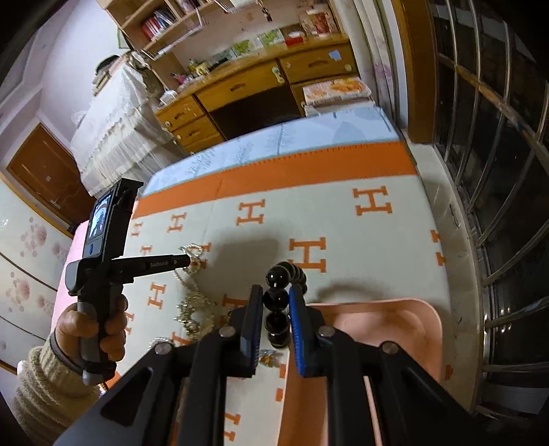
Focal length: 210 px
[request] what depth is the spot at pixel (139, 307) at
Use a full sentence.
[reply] The estimated depth of the spot at pixel (139, 307) from the camera is 315 mm.
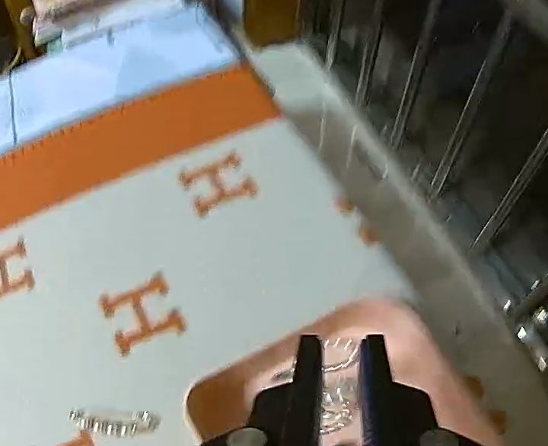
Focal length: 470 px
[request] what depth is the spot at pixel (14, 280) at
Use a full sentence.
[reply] The estimated depth of the spot at pixel (14, 280) from the camera is 298 mm.
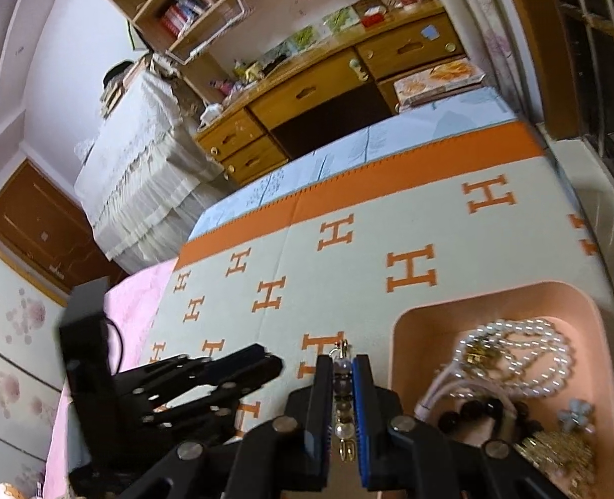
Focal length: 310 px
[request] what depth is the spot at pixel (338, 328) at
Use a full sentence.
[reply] The estimated depth of the spot at pixel (338, 328) from the camera is 268 mm.
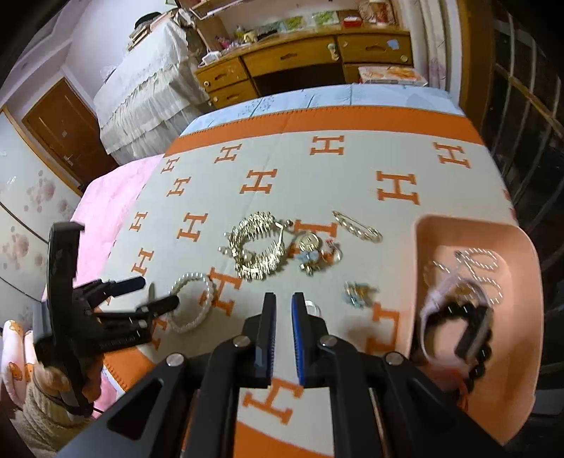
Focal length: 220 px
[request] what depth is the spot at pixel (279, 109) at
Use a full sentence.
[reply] The estimated depth of the spot at pixel (279, 109) from the camera is 373 mm.
